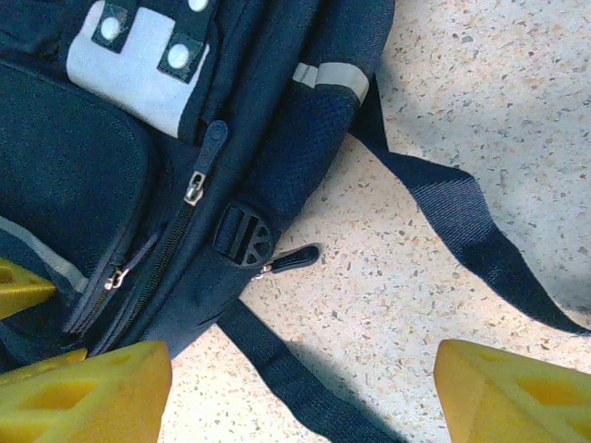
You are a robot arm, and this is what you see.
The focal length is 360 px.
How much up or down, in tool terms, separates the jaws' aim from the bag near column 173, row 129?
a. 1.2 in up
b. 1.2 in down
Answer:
a. 1.2 in up
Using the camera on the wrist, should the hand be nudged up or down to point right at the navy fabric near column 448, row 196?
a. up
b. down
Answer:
a. up
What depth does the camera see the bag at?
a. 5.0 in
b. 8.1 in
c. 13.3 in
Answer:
b. 8.1 in
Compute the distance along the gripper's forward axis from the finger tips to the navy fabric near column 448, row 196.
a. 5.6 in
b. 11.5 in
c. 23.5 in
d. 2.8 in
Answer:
d. 2.8 in
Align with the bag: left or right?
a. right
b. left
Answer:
b. left
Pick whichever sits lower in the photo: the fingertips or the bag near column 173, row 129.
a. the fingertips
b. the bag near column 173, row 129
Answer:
a. the fingertips
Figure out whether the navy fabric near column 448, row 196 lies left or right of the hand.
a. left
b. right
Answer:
b. right
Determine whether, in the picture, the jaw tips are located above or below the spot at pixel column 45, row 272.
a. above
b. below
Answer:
b. below
